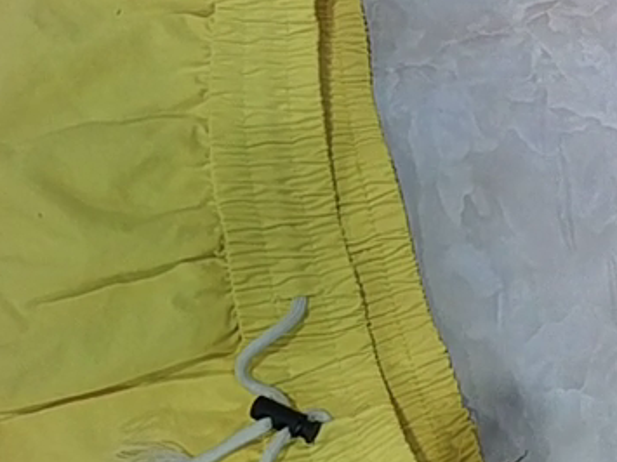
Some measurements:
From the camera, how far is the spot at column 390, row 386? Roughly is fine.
21 centimeters
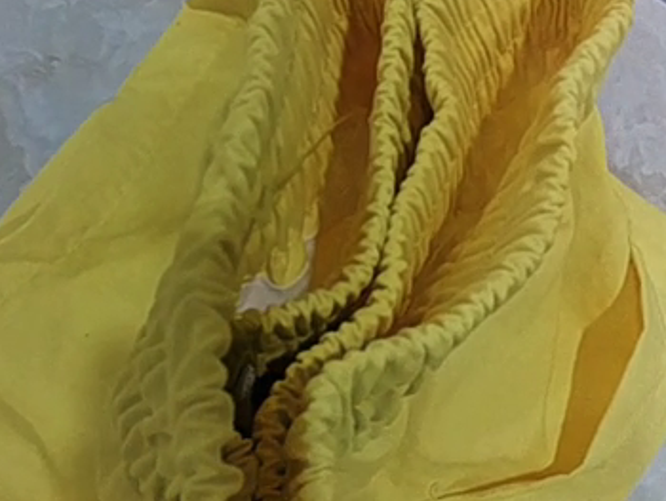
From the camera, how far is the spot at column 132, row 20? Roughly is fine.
25 centimeters
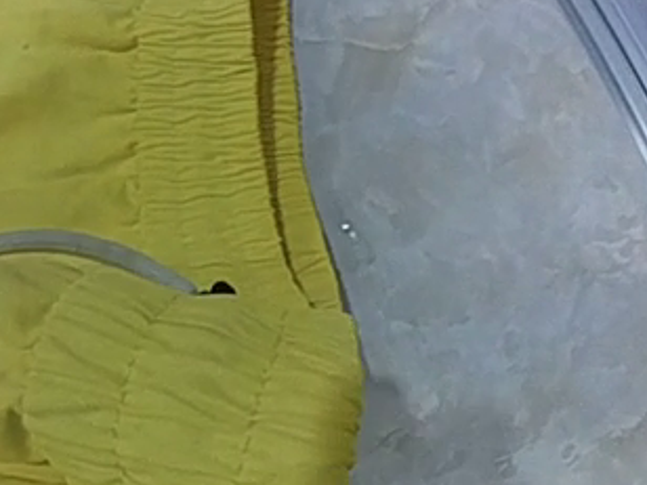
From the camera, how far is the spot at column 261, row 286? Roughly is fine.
25 centimeters
